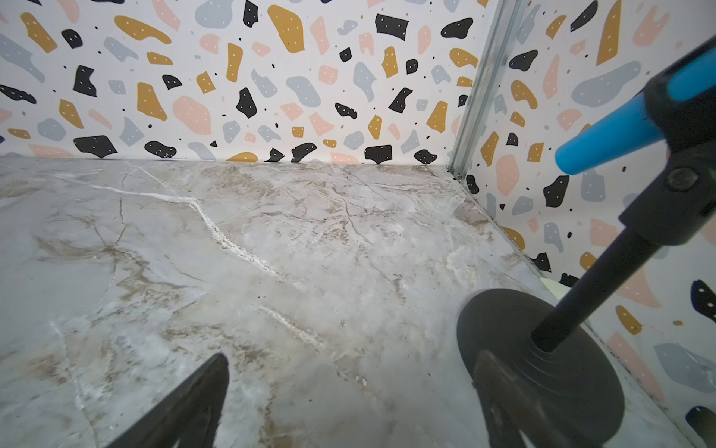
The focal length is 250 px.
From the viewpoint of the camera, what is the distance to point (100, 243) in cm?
26.5

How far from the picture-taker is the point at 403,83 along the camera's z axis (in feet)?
1.42

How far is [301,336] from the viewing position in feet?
0.68

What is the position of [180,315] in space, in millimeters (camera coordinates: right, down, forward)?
(-145, 73, 211)

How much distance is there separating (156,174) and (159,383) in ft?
1.03

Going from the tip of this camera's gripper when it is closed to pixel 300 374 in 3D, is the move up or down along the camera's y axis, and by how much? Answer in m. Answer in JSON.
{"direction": "down", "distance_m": 0.053}

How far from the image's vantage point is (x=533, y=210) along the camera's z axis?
1.187ft

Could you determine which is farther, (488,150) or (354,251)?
(488,150)

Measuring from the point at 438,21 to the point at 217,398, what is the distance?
0.50 m

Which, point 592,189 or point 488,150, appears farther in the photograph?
point 488,150

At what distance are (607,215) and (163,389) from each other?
0.43m

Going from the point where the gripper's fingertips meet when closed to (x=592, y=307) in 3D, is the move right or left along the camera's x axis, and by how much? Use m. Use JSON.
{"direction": "right", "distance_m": 0.150}

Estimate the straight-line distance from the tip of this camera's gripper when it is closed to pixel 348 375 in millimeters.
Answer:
107

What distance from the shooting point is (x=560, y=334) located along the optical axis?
0.18 meters

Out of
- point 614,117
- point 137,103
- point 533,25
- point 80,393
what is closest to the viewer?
point 614,117

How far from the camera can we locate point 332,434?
0.522ft

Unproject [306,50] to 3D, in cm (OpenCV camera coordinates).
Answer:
(-7.3, -25.1, 39.4)

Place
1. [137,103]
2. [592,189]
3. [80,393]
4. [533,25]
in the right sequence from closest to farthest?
[80,393] → [592,189] → [533,25] → [137,103]

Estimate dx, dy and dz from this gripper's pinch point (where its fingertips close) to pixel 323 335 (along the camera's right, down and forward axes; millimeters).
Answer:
(-25, 37, 113)

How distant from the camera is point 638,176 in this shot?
9.63 inches

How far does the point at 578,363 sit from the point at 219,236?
13.70 inches

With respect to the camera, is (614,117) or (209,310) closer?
(614,117)

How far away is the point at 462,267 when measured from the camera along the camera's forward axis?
280mm

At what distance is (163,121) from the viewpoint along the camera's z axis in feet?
1.39

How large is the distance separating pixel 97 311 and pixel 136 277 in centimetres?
3.6

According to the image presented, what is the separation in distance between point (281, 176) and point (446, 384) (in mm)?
339

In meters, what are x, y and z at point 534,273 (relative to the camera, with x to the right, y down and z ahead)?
(0.206, 0.053, 0.283)
